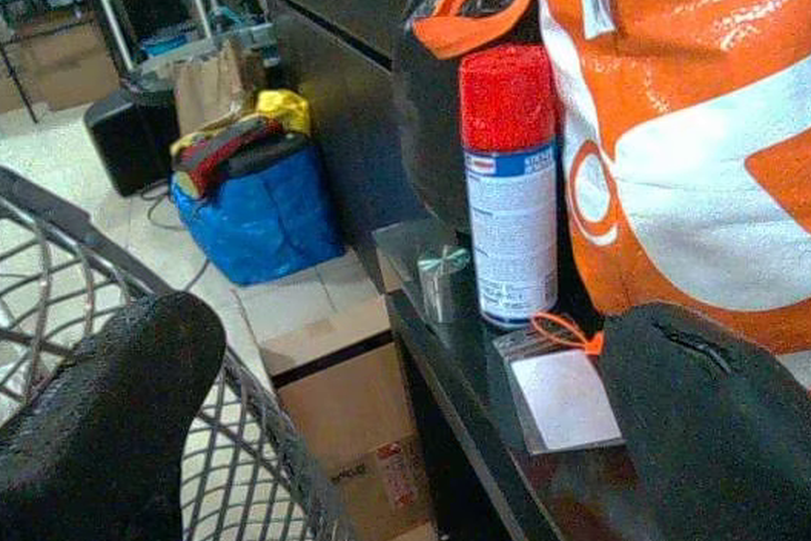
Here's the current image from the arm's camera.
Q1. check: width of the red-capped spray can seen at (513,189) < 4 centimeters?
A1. Nope

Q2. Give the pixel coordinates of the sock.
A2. The camera can't see the sock from here.

